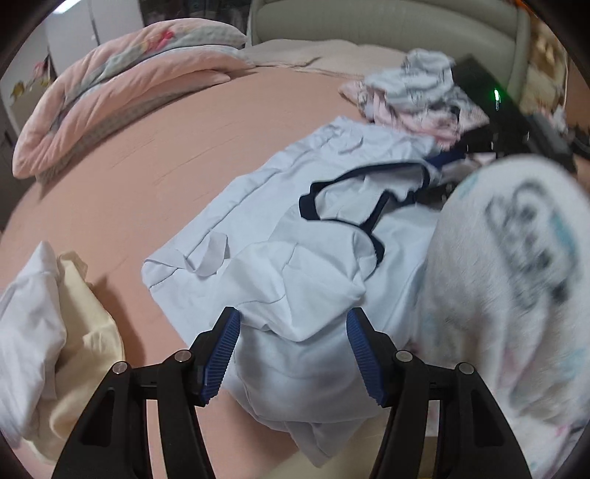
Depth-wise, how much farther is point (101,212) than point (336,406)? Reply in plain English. by 0.161 meters
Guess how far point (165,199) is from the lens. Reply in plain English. Roughly 0.260 meters.
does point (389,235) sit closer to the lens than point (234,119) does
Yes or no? yes
